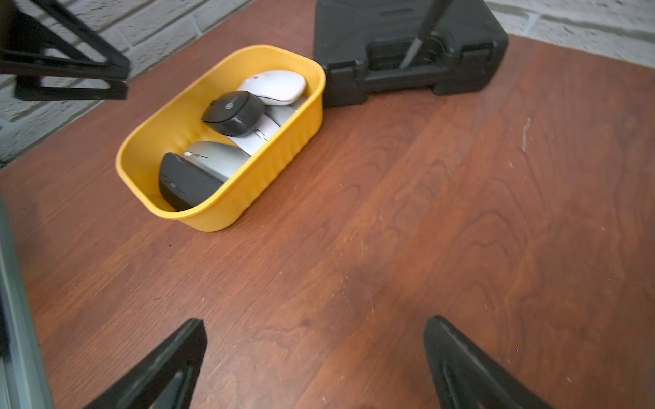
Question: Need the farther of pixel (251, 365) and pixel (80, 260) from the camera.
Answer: Pixel (80, 260).

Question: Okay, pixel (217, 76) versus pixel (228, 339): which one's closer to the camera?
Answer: Pixel (228, 339).

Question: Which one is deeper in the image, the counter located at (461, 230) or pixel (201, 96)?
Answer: Pixel (201, 96).

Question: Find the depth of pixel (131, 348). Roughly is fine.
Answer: 22 cm.

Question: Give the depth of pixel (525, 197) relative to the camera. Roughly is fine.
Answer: 24 cm.

